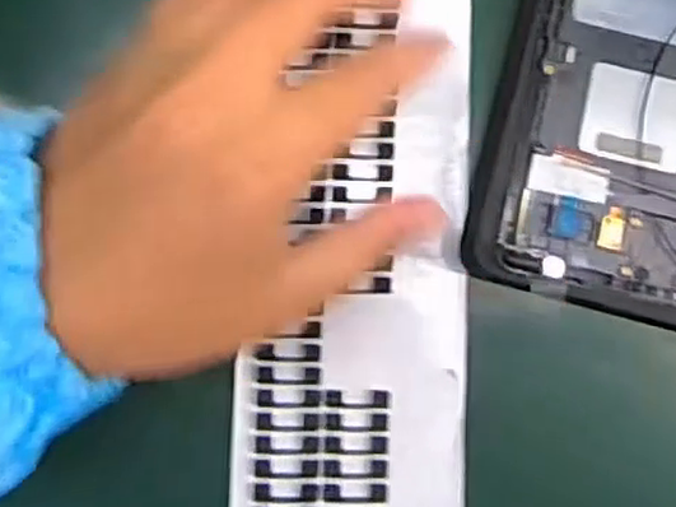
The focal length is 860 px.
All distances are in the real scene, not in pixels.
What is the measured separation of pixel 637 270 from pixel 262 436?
122 millimetres

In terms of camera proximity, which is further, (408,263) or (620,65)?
(408,263)

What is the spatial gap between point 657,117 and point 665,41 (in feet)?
0.075

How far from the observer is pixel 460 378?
0.888ft

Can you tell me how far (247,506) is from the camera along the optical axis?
269mm

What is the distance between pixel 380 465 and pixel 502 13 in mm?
147

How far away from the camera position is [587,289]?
9.87 inches

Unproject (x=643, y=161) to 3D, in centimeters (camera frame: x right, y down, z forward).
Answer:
(9.0, -2.7, 24.6)

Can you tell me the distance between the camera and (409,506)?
0.271 m

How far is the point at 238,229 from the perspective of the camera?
0.620 feet

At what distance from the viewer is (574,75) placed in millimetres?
246

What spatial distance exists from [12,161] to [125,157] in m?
0.025

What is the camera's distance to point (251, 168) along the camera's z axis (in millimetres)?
185

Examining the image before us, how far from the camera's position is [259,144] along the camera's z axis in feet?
0.611

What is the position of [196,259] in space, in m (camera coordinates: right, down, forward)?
(-0.031, 0.001, 0.193)

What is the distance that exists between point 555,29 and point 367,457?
0.141 metres

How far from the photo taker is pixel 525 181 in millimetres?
246

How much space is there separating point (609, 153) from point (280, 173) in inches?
4.30

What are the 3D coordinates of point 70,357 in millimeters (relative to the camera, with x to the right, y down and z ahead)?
(-60, 23, 199)
